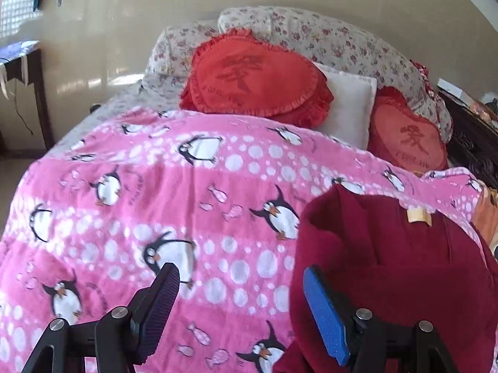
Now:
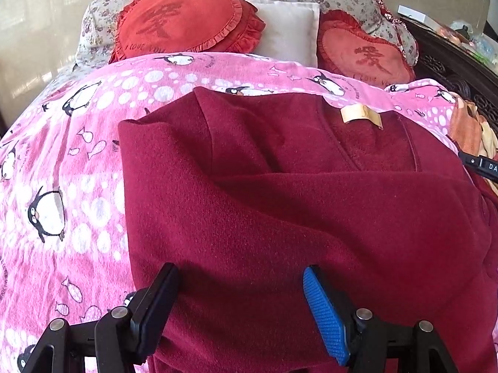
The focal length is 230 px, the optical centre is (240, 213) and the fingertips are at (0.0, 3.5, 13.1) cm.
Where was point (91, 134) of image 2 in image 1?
[224, 195]
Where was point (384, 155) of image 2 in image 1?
[432, 250]
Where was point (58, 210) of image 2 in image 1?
[188, 259]
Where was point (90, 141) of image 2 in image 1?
[225, 201]
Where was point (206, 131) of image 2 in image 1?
[342, 227]
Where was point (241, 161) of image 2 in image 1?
[361, 254]
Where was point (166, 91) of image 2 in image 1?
[289, 171]
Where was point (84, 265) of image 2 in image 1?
[217, 314]
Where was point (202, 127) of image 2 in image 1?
[341, 223]
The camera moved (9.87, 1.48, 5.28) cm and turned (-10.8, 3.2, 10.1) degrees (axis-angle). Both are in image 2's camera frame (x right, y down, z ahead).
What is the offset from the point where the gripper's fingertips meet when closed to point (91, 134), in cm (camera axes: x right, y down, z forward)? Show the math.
Same point in image 1: (224, 195)
Lens distortion: too large to triangulate
Depth by eye ≈ 16.6 cm
Right of the camera ≈ -13.3 cm
Down from the camera ≈ -7.1 cm
Offset = (right, down, depth) − fingertips = (-13.3, -7.1, 16.6) − (0.0, 3.5, 13.1) = (-13.3, -10.6, 3.5) cm
Would closing now pinch that exact spot? no
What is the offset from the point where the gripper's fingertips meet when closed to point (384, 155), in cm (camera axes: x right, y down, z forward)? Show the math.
Same point in image 1: (432, 250)
Lens distortion: too large to triangulate
Depth by eye ≈ 16.6 cm
Right of the camera ≈ 12.5 cm
Down from the camera ≈ -5.1 cm
Offset = (right, down, depth) − fingertips = (12.5, -5.1, 16.6) − (0.0, 3.5, 13.1) = (12.5, -8.6, 3.5) cm
Would closing now pinch that exact spot? no
